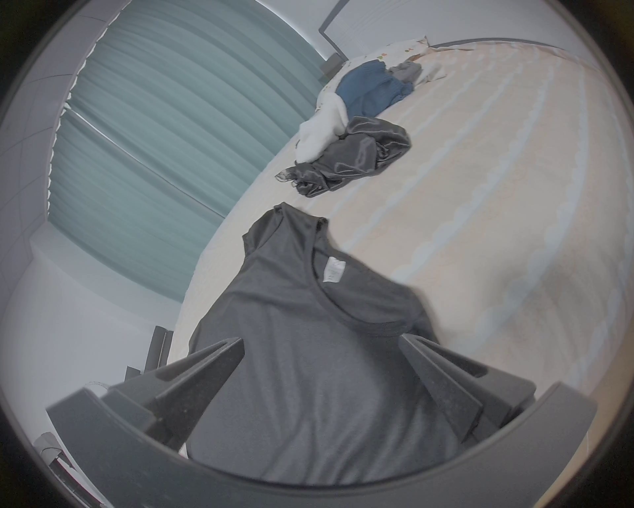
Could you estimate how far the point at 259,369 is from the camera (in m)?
0.197

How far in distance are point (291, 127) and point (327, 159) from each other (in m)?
1.373

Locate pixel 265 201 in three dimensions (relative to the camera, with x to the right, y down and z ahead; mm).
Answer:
(-181, -186, 581)

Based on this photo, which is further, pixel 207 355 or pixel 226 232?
pixel 226 232

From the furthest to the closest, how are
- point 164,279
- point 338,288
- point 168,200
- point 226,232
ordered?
point 164,279
point 168,200
point 226,232
point 338,288

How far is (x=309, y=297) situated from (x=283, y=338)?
0.205 ft

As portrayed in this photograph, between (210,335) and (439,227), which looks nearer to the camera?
(439,227)

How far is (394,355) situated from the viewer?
10.7 cm

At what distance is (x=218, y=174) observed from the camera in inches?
52.79

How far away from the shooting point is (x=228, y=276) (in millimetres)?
475

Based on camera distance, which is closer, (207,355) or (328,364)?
(207,355)

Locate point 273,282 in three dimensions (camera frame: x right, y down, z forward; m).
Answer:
(-0.069, 0.047, 0.270)

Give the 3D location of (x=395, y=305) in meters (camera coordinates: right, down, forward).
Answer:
(0.064, 0.042, 0.128)

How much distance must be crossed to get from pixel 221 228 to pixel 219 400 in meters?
1.167

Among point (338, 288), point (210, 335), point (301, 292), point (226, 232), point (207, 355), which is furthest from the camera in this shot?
point (226, 232)

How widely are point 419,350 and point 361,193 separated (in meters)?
0.216

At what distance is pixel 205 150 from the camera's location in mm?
1175

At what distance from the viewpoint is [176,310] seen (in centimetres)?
199.8

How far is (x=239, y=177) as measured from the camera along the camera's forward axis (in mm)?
1414

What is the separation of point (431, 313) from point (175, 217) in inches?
81.68

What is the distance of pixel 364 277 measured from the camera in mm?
161

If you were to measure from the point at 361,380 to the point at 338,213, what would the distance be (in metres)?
0.212

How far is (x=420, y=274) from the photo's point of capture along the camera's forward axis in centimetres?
13.1
